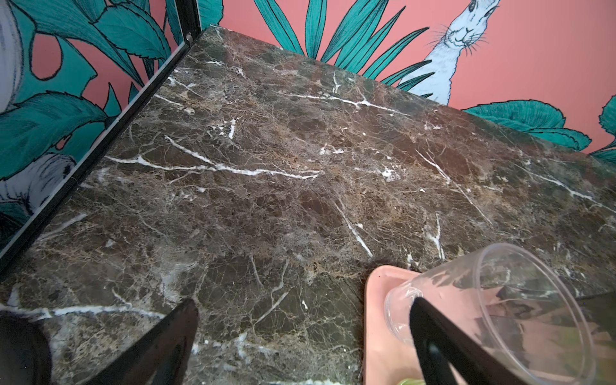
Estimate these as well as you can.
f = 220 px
**Looking at the image, does the pink tray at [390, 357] sit to the right of the end effector?
A) Yes
B) No**
A

**How far ahead along the tool axis is the pink tray from the TCP?
A) 7cm
B) 12cm
C) 19cm
D) 31cm**
A

